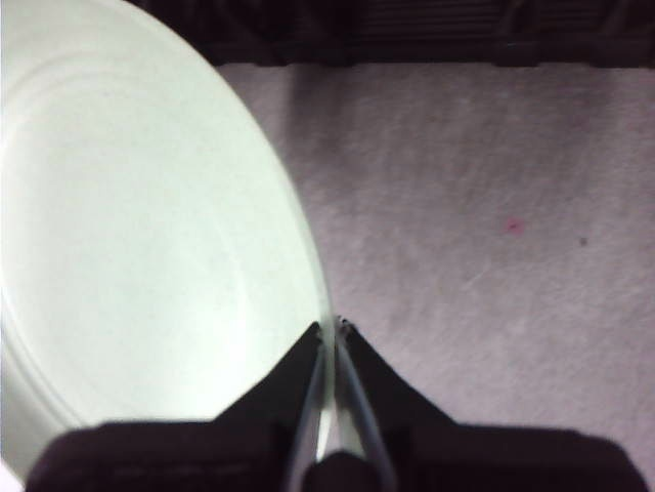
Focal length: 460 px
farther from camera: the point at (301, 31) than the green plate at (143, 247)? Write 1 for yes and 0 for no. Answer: 1
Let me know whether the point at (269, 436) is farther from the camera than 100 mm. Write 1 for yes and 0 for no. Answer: 0
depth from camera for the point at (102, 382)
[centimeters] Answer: 19.5 cm
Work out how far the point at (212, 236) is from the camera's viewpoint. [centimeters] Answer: 16.4 cm
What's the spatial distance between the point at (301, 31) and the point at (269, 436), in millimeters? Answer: 302 mm
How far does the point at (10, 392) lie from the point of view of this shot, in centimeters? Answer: 19.8 cm
